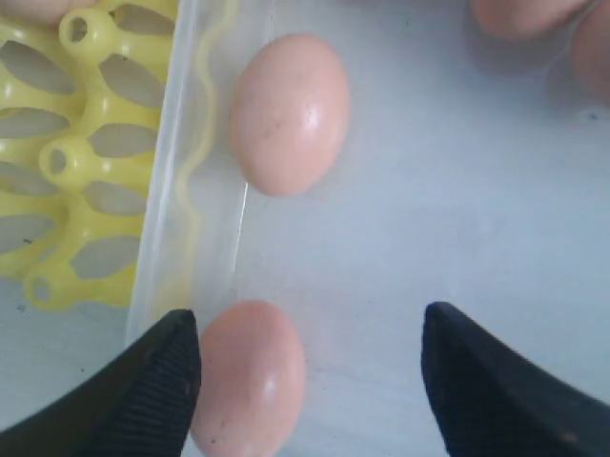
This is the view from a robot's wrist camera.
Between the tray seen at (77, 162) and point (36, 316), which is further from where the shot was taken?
The farther one is point (36, 316).
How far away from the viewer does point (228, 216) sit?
Depth: 20.1 centimetres.
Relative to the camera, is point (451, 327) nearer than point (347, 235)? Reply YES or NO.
YES
